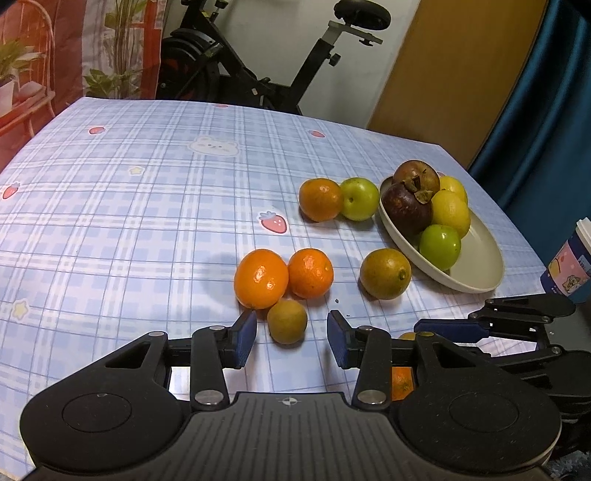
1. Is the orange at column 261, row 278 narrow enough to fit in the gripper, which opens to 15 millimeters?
no
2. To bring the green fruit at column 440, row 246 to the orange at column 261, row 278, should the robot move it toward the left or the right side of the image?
left
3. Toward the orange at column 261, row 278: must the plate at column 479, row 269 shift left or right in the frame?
left
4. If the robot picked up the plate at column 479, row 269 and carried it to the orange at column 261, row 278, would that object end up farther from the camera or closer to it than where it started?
closer
